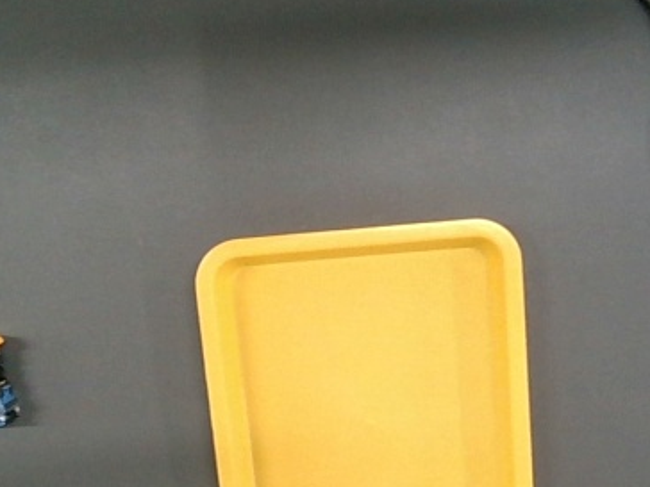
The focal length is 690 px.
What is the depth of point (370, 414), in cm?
60.7
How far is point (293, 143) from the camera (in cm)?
57.7
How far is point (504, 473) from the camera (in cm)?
60.8
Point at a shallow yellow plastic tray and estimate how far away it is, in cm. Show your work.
Position in the image: (365, 416)
Opposite edges: (213, 432), (528, 408)
Span in the image = sqrt((528 - 213)^2 + (432 - 408)^2) = 316 px
Actual span ≈ 26.5 cm
Depth = focal length * actual span / span in the image = 690 * 26.5 / 316 = 57.9 cm
